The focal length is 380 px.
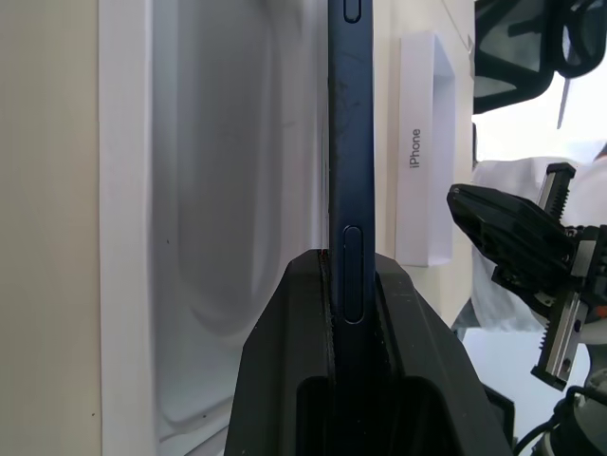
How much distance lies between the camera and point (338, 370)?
0.066 metres

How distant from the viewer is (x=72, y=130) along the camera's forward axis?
3.69 inches

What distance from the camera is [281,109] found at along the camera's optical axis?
164 millimetres

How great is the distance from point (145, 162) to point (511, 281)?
177mm

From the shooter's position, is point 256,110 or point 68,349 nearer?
point 68,349

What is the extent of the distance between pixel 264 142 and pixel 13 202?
3.54 inches

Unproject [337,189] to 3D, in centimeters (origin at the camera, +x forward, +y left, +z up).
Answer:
(6.9, -0.6, 0.7)

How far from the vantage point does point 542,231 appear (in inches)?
6.83

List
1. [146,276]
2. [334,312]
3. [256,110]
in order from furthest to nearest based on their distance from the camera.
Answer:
[256,110]
[146,276]
[334,312]

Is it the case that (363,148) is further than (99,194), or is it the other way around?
(99,194)

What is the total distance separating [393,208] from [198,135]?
0.207 m

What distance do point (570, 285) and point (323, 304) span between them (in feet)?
0.536

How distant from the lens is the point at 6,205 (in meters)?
0.084

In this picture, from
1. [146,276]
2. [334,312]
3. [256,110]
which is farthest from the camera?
[256,110]

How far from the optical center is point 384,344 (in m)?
0.061

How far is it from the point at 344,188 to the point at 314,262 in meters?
0.020

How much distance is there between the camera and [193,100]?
0.384 feet

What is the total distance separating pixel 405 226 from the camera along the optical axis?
0.984 ft

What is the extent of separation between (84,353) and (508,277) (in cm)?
18.4

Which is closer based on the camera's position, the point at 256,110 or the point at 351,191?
the point at 351,191

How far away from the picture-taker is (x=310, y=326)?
0.063 m

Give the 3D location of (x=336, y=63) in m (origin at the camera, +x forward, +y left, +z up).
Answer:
(0.072, -0.006, 0.032)

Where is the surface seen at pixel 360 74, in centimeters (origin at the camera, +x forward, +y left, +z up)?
(7.1, -1.1, 3.0)
